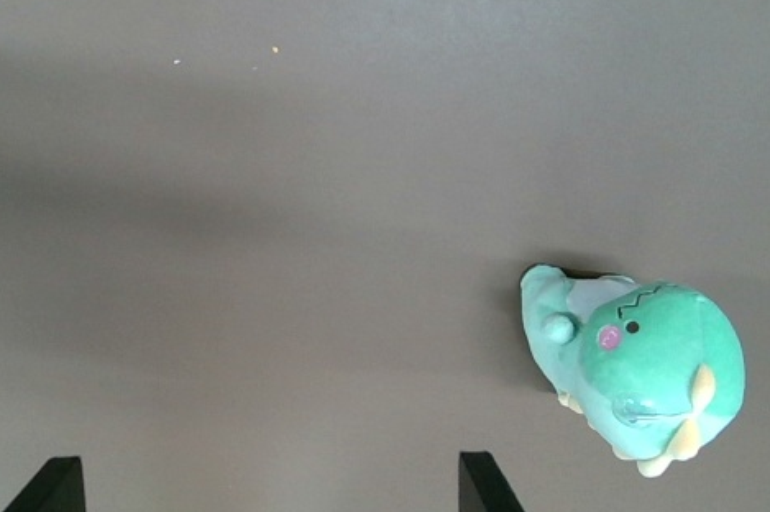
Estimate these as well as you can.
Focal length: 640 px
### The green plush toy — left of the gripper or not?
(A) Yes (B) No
(B)

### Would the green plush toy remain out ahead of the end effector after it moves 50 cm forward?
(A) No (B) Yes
(A)

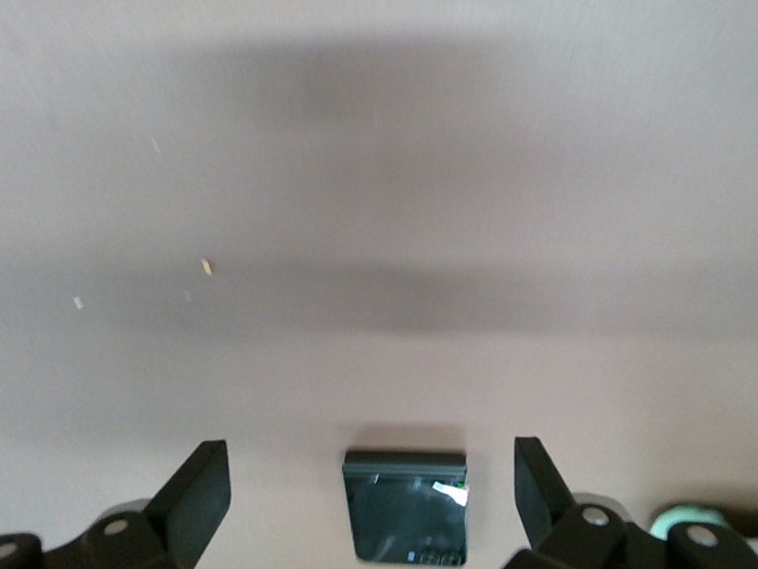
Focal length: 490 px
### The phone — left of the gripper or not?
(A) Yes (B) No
(B)

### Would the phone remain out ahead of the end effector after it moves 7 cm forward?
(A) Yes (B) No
(A)

